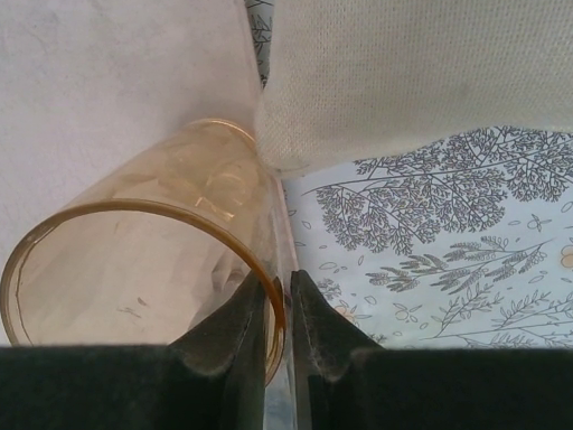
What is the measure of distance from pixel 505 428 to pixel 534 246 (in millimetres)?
269

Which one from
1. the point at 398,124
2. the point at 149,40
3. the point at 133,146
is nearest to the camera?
the point at 398,124

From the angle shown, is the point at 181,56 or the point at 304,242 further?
the point at 304,242

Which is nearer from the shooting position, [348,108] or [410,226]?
[348,108]

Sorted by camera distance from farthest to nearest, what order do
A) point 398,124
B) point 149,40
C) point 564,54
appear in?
point 149,40, point 398,124, point 564,54

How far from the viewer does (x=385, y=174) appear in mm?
251

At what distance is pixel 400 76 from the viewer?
138 mm

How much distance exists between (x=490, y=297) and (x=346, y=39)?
0.212m

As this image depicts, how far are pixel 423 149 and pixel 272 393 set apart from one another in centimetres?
21.0

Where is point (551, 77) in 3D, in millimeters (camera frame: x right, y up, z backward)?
(75, 39, -125)

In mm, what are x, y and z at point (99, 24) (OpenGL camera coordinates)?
(-96, 97, -224)

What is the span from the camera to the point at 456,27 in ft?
0.399

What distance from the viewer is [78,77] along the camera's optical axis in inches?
9.32

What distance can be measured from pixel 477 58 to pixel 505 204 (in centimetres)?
15.2

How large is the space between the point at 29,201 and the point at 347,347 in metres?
0.258

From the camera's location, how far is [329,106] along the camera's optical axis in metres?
0.159

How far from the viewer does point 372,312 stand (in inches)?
11.58

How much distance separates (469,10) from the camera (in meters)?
0.117

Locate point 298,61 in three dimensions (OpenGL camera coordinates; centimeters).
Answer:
(0.4, 5.5, -15.8)

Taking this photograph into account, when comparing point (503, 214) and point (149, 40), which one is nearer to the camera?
point (149, 40)

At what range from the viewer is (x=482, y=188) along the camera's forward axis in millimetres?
251

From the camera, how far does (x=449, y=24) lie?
0.122 meters

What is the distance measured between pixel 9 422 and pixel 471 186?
255mm
